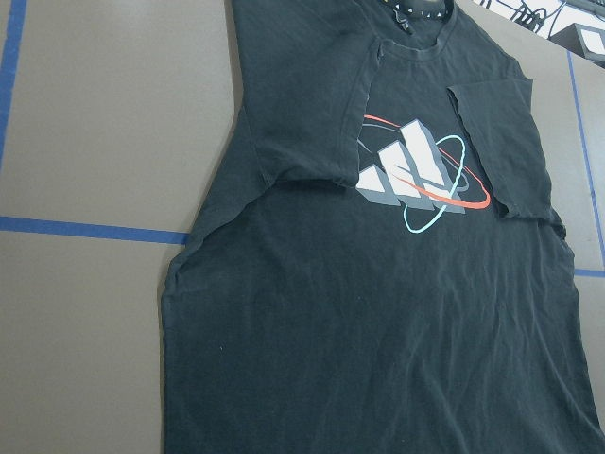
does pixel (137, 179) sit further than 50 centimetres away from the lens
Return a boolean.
False
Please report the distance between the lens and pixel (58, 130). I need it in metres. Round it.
Maybe 0.33 metres.
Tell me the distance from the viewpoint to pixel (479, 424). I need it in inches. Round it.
Roughly 19 inches from the viewpoint.
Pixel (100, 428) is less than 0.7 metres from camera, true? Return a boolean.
True
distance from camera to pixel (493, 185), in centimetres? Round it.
That's 58 centimetres.
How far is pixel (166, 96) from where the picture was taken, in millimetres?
Roughly 384 millimetres from the viewpoint.
